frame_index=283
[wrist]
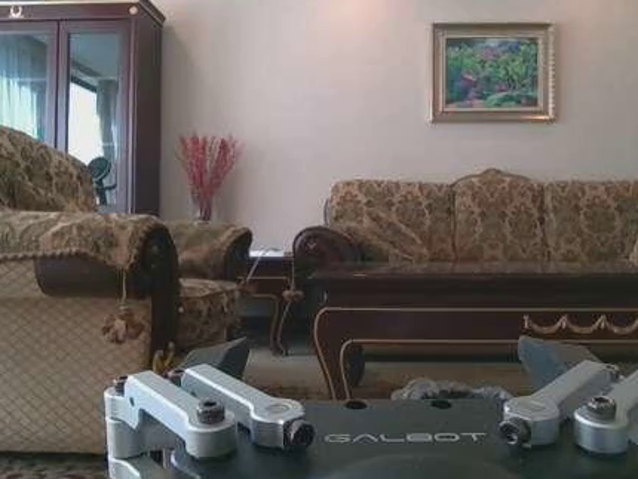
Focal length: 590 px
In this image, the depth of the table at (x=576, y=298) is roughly 156 cm.
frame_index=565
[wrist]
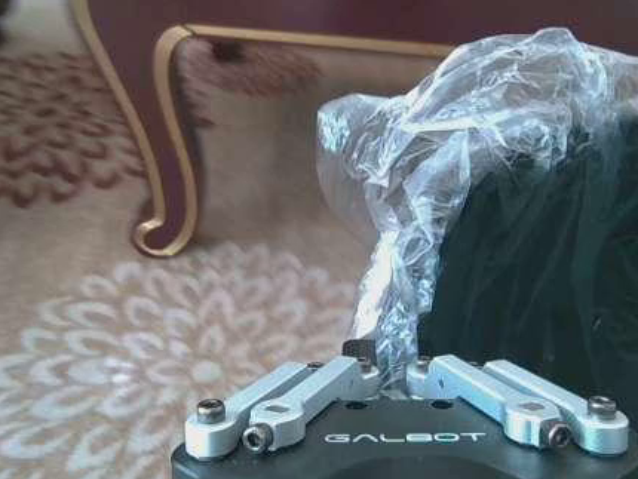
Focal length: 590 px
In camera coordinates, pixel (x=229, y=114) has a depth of 108 cm.
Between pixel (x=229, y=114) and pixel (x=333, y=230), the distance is 38 cm.
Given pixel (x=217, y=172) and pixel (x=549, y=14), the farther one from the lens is pixel (x=217, y=172).
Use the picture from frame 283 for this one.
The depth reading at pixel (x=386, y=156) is 360 cm.
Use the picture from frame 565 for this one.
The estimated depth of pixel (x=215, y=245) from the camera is 79 cm.
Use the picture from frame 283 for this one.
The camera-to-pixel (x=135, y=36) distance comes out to 336 cm.
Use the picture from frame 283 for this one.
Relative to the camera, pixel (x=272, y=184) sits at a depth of 367 cm.
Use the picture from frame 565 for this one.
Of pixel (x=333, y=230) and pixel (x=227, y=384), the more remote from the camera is pixel (x=333, y=230).
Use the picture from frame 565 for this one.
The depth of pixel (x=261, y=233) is 82 cm.
